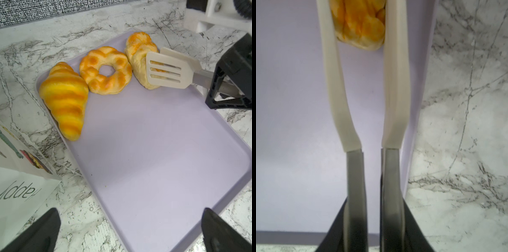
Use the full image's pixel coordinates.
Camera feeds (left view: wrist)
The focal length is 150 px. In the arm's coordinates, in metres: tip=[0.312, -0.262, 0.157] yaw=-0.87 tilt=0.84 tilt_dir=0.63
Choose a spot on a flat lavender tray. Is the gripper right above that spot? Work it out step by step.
Flat lavender tray: pixel (162, 158)
Going straight down, the gripper lands at: (120, 203)
Gap right in the picture ≈ 0.073 m
Gap up in the picture ≈ 0.068 m
Picture right, in the arm's axes = (cos(yaw), sin(yaw)) = (cos(-0.87), sin(-0.87)) = (0.645, -0.764)
Picture up, in the arm's axes = (-sin(yaw), cos(yaw)) = (0.764, 0.645)
Move = gap right × picture right + gap up × picture up = 0.073 × (0.645, -0.764) + 0.068 × (0.764, 0.645) = (0.099, -0.012) m
New position = tip + move = (0.312, -0.262) + (0.099, -0.012) = (0.411, -0.274) m
Distance to move = √(0.099² + (-0.012)²) = 0.100 m
Lined up (within 0.02 m)? 0.100 ≥ 0.02, so no
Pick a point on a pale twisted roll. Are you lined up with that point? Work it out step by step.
Pale twisted roll: pixel (139, 56)
Going straight down, the gripper lands at: (120, 203)
Gap right in the picture ≈ 0.032 m
Gap up in the picture ≈ 0.246 m
Picture right, in the arm's axes = (cos(yaw), sin(yaw)) = (cos(-0.87), sin(-0.87)) = (0.645, -0.764)
Picture up, in the arm's axes = (-sin(yaw), cos(yaw)) = (0.764, 0.645)
Move = gap right × picture right + gap up × picture up = 0.032 × (0.645, -0.764) + 0.246 × (0.764, 0.645) = (0.209, 0.134) m
New position = tip + move = (0.312, -0.262) + (0.209, 0.134) = (0.521, -0.128) m
Distance to move = √(0.209² + 0.134²) = 0.248 m
Lined up (within 0.02 m)? 0.248 ≥ 0.02, so no
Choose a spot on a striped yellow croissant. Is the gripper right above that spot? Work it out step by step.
Striped yellow croissant: pixel (64, 99)
Going straight down, the gripper lands at: (120, 203)
Gap right in the picture ≈ -0.096 m
Gap up in the picture ≈ 0.149 m
Picture right, in the arm's axes = (cos(yaw), sin(yaw)) = (cos(-0.87), sin(-0.87)) = (0.645, -0.764)
Picture up, in the arm's axes = (-sin(yaw), cos(yaw)) = (0.764, 0.645)
Move = gap right × picture right + gap up × picture up = -0.096 × (0.645, -0.764) + 0.149 × (0.764, 0.645) = (0.052, 0.169) m
New position = tip + move = (0.312, -0.262) + (0.052, 0.169) = (0.364, -0.093) m
Distance to move = √(0.052² + 0.169²) = 0.177 m
Lined up (within 0.02 m)? 0.177 ≥ 0.02, so no
